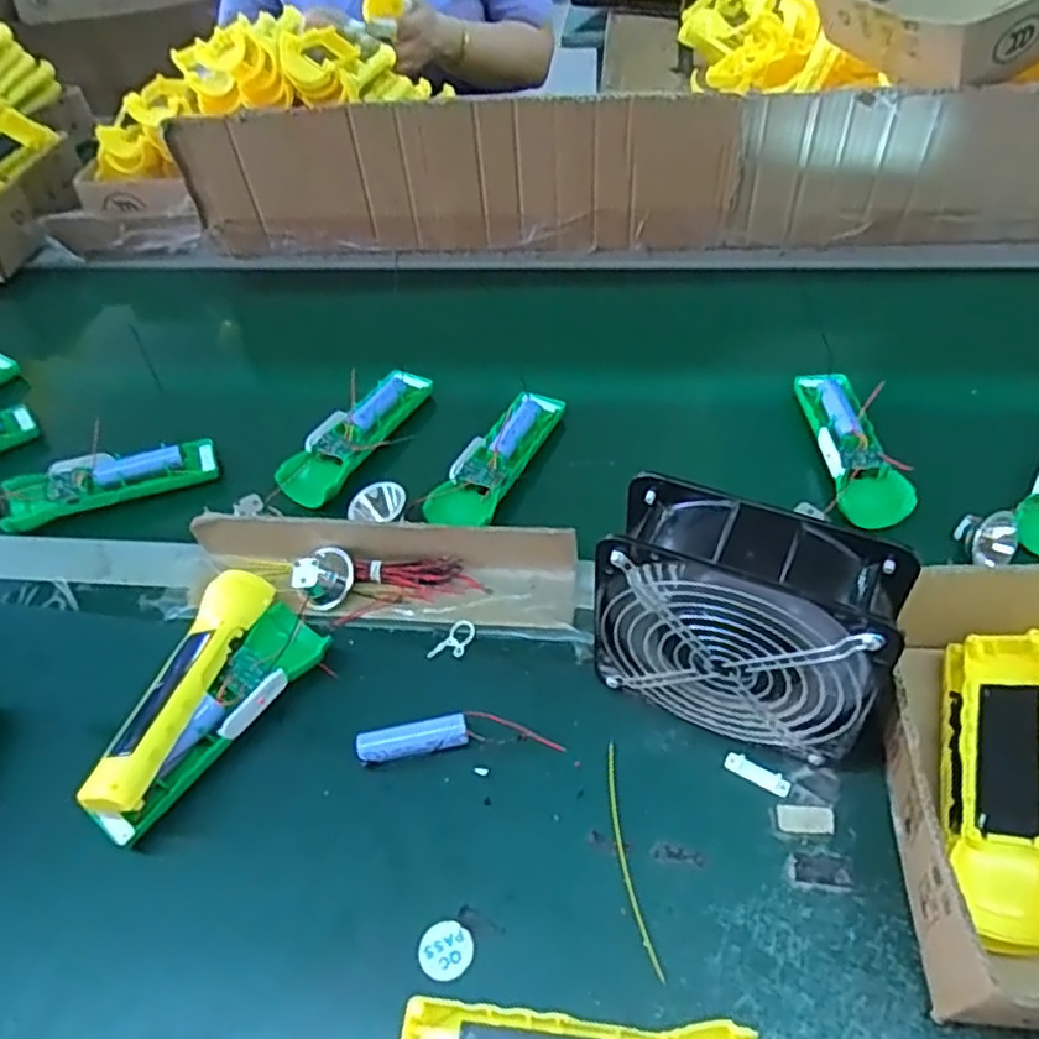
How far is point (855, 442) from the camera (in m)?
0.613
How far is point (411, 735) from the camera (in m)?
0.472
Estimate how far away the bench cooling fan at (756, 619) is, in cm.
43.9
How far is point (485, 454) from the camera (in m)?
0.622
